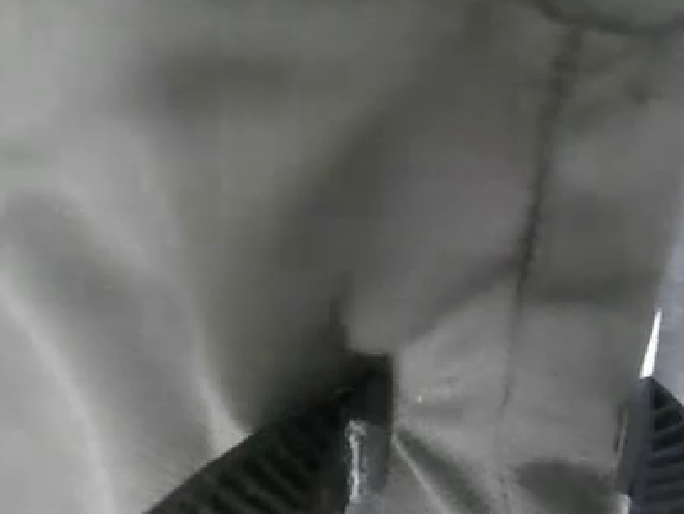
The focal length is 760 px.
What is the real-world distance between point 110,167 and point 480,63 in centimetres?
5.7

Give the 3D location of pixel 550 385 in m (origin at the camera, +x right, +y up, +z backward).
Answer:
(0.032, -0.020, -0.115)

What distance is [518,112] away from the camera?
3.95 inches

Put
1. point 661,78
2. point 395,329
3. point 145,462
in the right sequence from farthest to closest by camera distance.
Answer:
point 145,462 → point 395,329 → point 661,78

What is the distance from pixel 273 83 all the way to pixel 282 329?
0.128 feet

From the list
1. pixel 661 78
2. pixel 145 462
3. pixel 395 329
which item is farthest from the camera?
pixel 145 462

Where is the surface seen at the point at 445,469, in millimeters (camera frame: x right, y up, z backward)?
(17, -35, -123)

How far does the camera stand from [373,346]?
0.120 metres

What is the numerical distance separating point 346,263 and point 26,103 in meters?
0.051

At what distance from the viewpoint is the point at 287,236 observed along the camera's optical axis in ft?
0.377

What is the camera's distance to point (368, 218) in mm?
111

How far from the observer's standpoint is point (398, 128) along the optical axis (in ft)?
0.344

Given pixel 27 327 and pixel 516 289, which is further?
pixel 27 327

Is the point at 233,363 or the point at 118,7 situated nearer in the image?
the point at 118,7

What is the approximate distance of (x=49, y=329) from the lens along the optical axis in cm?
13.1

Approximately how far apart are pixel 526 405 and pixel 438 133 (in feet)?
0.149

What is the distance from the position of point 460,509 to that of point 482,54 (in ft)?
0.243

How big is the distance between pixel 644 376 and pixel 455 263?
0.034m

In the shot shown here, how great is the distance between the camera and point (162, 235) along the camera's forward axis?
0.393 ft

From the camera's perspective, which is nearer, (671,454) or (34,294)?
(671,454)

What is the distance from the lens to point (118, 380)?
5.22 inches

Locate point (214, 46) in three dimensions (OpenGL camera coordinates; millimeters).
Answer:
(-17, 28, -105)

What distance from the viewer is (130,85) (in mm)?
110
